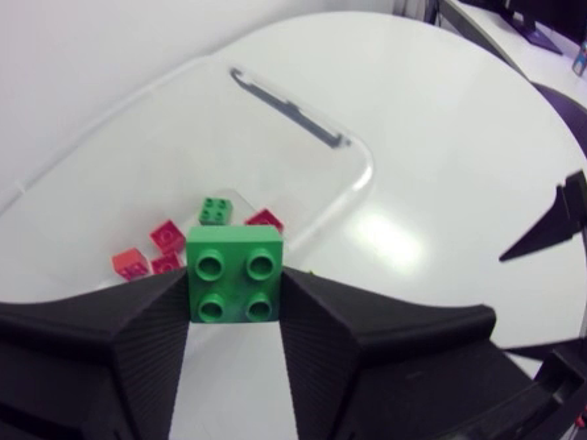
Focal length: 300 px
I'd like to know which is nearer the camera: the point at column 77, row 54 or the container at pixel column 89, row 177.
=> The container at pixel column 89, row 177 is nearer.
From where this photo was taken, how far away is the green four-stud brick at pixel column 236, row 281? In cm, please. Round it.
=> The camera is 10 centimeters from the green four-stud brick at pixel column 236, row 281.
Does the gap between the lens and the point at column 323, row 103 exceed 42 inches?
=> No.
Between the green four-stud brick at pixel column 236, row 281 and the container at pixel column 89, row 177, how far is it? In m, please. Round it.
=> Looks like 0.20 meters.
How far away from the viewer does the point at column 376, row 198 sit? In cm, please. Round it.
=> Somewhere near 38 centimeters.
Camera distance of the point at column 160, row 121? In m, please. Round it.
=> I'd say 0.24 meters.
